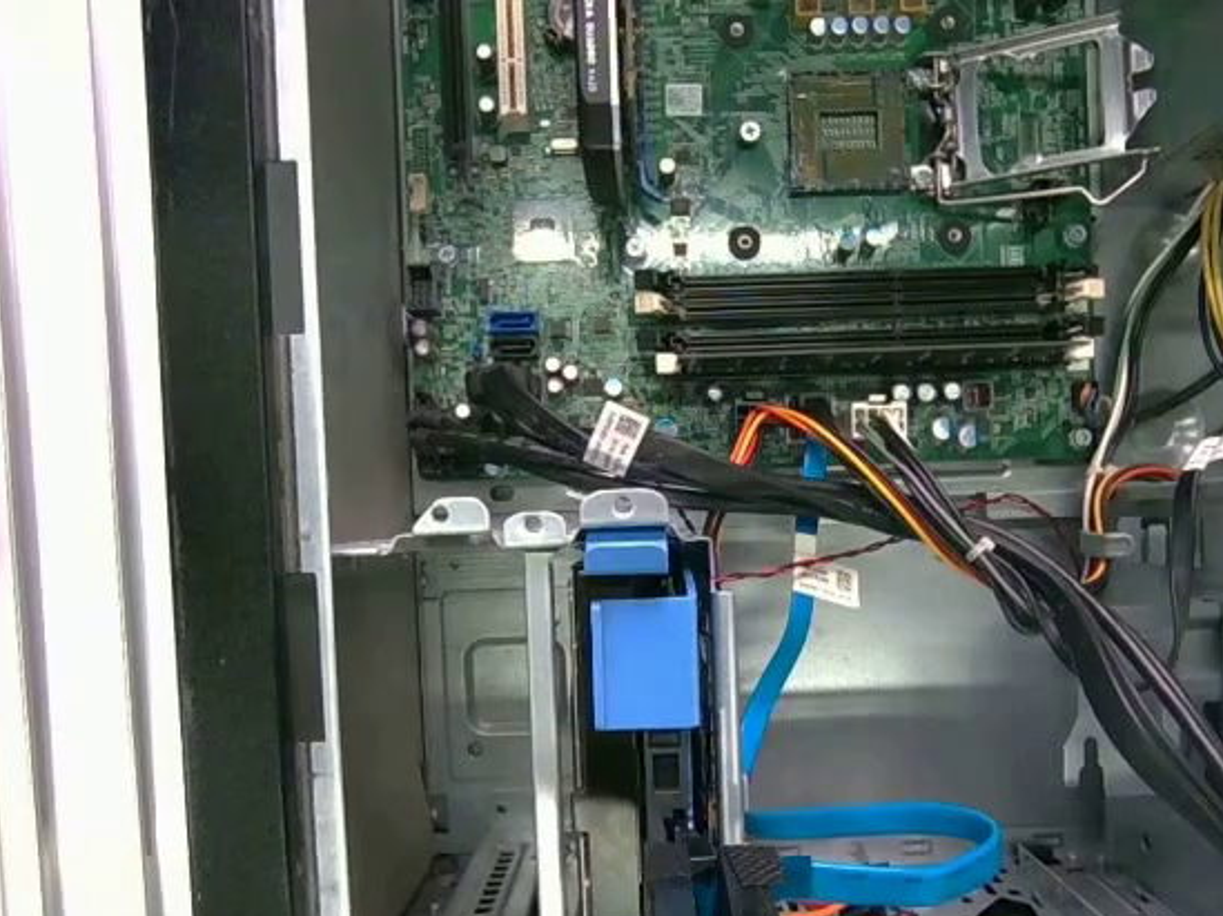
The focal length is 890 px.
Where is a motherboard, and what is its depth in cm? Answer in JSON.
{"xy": [678, 217], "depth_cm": 31.5}
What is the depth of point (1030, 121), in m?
0.31
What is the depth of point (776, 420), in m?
0.29
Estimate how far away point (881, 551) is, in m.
0.34
